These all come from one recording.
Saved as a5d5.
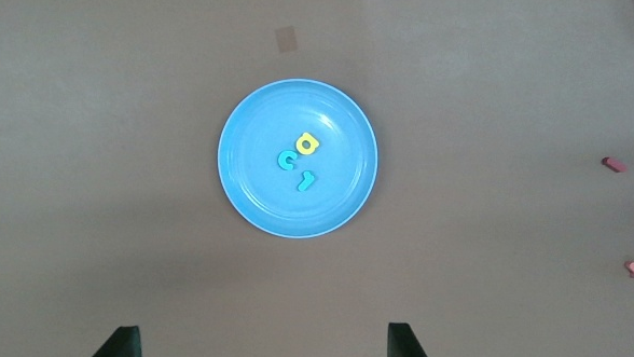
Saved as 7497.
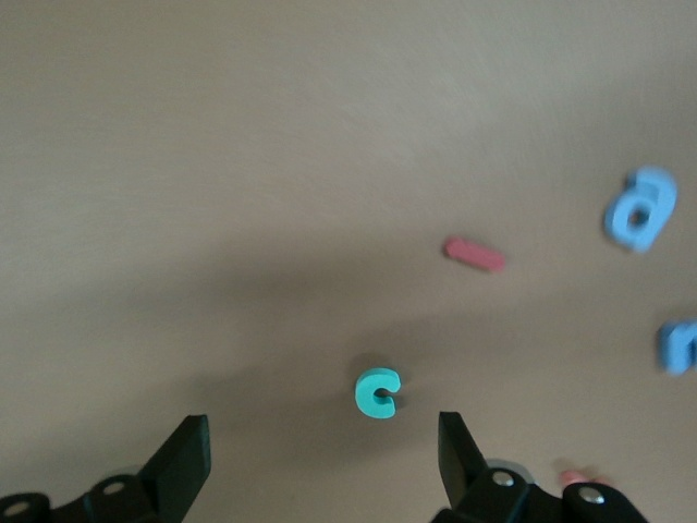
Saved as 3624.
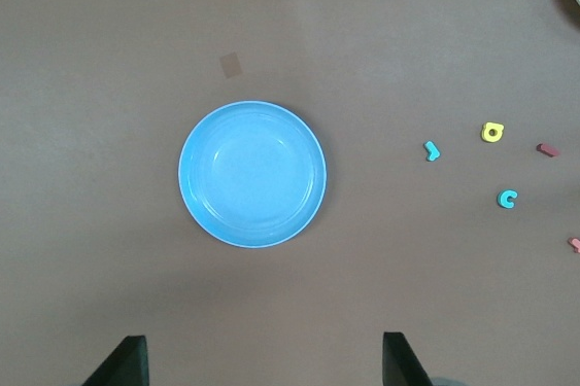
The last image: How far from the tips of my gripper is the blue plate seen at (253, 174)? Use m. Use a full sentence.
The distance separating the blue plate seen at (253, 174) from the fingertips is 0.400 m.

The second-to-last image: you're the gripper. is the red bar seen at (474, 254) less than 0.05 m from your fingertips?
No

